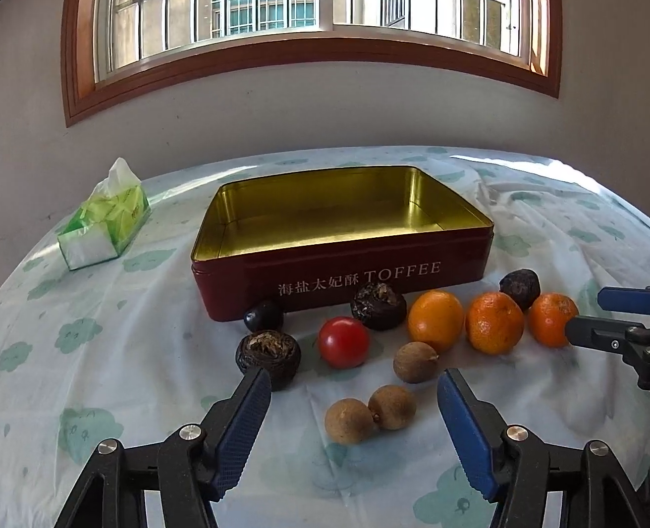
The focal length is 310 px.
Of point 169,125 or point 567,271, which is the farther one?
point 169,125

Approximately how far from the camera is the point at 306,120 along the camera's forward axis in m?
0.723

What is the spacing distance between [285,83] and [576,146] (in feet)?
3.480

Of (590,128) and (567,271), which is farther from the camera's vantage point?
(590,128)

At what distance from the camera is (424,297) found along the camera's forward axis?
0.598ft

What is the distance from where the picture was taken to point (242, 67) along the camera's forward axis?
619 millimetres

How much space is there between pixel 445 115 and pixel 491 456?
0.888 meters

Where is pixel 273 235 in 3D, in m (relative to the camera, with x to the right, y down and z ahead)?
(-0.056, -0.031, 0.324)

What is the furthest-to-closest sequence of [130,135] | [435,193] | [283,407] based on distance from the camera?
[130,135]
[435,193]
[283,407]

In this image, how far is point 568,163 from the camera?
84.8 centimetres

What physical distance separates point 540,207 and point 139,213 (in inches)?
23.62

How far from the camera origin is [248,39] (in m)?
0.633

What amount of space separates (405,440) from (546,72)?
3.706 feet

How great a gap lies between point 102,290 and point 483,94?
3.237 ft

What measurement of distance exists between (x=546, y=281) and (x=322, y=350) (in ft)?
0.724

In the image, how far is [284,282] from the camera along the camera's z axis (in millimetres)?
207

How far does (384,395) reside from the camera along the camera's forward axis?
0.137 m

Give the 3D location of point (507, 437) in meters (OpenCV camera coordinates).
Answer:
(0.048, 0.046, 0.061)

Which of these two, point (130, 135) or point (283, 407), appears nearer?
point (283, 407)

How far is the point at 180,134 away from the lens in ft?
2.254

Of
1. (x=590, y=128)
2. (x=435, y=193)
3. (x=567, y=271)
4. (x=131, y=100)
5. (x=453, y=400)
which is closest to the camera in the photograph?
(x=453, y=400)

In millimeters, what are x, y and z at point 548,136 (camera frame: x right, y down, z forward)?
(759, -474, 789)

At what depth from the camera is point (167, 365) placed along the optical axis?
17.8 cm
